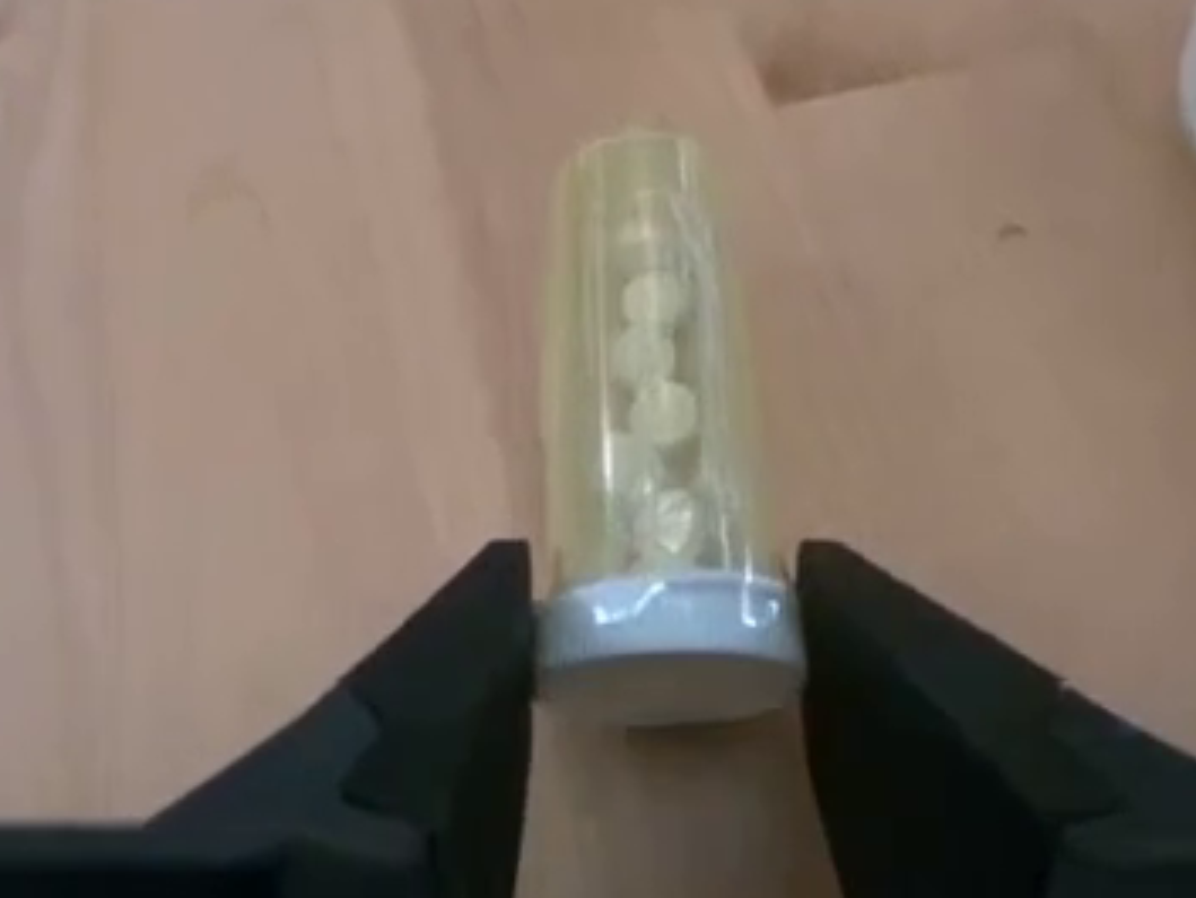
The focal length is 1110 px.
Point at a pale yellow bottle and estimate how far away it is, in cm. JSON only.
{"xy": [669, 648], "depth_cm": 8.8}
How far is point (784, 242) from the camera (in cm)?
14.1
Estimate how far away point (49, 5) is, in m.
0.17
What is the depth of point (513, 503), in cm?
12.5
